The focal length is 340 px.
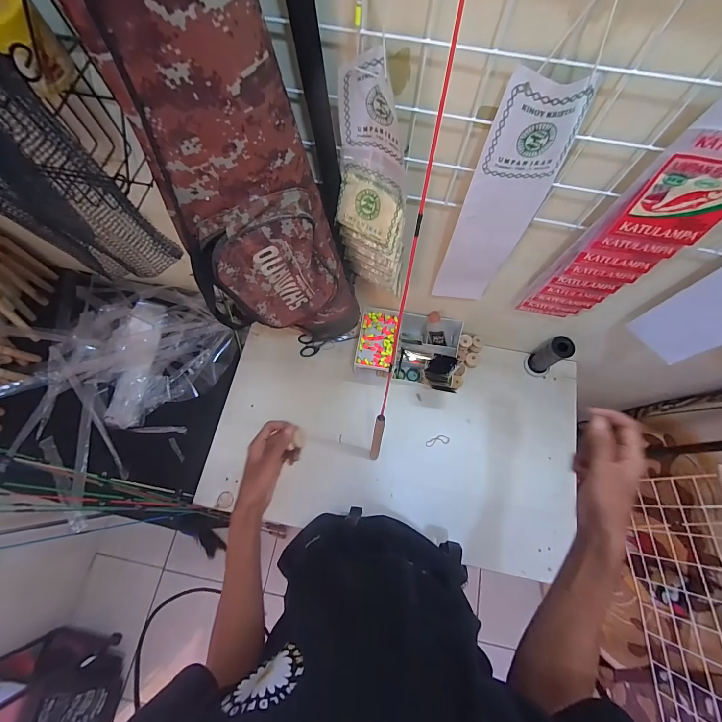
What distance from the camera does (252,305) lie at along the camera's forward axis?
1.642ft

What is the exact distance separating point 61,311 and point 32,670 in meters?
1.056

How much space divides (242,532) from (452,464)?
1.533ft

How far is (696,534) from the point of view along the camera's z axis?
2.482 feet

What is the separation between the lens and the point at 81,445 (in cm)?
74.8

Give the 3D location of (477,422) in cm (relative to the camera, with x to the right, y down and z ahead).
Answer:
(27.1, 14.4, 79.5)

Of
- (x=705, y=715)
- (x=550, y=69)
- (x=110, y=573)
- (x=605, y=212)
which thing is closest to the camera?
(x=550, y=69)

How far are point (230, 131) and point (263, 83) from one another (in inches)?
1.94

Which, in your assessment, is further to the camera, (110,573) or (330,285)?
(110,573)

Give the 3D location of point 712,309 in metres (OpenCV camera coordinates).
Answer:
(0.507, -0.075, 0.493)

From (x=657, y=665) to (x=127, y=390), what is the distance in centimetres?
141.9

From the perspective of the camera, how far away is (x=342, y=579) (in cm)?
50.4

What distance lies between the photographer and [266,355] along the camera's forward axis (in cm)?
84.9

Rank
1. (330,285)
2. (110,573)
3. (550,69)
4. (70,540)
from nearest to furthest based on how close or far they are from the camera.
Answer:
(550,69)
(330,285)
(70,540)
(110,573)

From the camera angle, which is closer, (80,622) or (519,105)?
(519,105)

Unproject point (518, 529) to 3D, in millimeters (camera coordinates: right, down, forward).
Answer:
(337, 360, 730)

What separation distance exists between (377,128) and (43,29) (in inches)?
12.65

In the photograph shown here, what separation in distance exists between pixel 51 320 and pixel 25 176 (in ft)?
1.779

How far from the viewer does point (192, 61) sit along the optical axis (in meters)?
0.266

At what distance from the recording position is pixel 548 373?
33.00 inches

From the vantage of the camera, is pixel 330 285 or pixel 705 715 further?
pixel 705 715

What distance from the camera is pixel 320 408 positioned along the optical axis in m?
0.806

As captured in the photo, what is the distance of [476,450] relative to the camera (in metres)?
0.773
